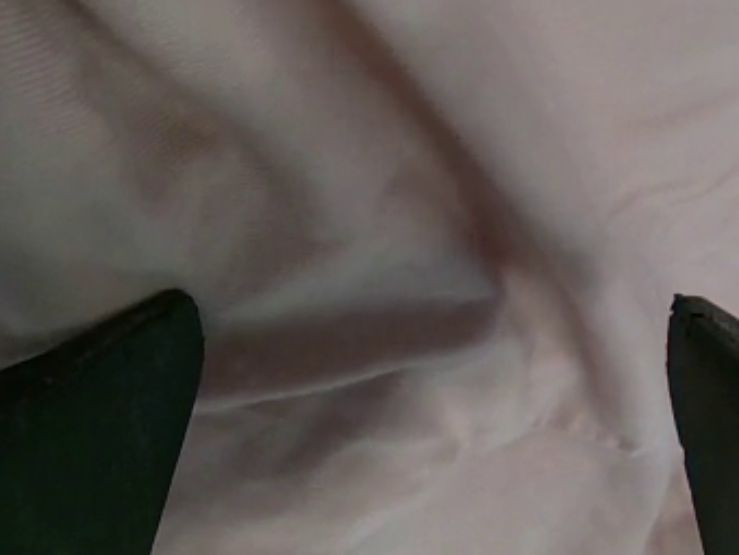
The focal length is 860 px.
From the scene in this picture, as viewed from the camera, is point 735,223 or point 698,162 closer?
point 698,162

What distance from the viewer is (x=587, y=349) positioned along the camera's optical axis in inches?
7.76

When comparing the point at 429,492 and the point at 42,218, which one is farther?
the point at 429,492

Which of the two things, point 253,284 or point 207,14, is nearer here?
point 207,14

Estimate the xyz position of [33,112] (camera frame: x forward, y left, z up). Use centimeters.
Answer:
(11.8, 4.5, 2.2)

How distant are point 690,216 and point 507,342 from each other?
0.06 metres

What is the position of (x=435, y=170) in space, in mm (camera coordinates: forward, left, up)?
(158, -13, 20)

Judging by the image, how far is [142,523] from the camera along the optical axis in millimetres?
132

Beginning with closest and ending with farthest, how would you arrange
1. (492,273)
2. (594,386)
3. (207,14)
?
(207,14), (492,273), (594,386)

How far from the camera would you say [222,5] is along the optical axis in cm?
11.9

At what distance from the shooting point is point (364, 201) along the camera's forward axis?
0.499ft

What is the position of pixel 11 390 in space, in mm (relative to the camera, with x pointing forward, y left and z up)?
(103, 41, -13)

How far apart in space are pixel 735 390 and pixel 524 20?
0.245 ft

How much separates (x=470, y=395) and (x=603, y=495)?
9.2 centimetres

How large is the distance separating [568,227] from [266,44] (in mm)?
75

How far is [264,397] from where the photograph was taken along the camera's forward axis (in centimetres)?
16.6

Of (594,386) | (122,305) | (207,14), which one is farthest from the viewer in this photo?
(594,386)

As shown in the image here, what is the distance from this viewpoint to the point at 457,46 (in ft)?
0.47

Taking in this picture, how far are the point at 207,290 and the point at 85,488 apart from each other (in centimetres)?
4.5

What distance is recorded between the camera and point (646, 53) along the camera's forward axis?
0.17 meters

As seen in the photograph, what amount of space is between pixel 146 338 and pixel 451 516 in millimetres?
123

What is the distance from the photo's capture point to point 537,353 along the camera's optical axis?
0.637 feet

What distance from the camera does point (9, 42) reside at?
0.366 feet
